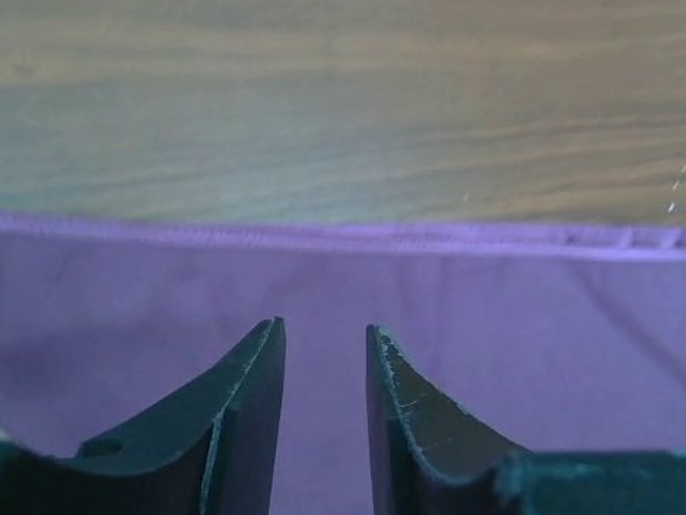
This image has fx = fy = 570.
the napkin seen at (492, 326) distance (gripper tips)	154 mm
